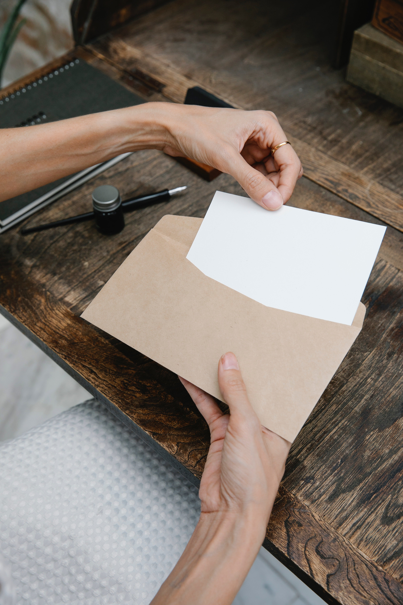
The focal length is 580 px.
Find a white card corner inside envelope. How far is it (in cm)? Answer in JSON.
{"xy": [288, 256], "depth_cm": 43.7}
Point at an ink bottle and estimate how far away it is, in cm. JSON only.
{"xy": [108, 210], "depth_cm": 50.6}
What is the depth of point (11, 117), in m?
0.599
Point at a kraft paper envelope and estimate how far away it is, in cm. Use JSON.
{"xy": [219, 327], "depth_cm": 42.0}
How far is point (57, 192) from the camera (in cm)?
56.2
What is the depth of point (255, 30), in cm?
72.7
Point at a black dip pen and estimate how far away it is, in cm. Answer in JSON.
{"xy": [124, 207], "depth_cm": 53.9}
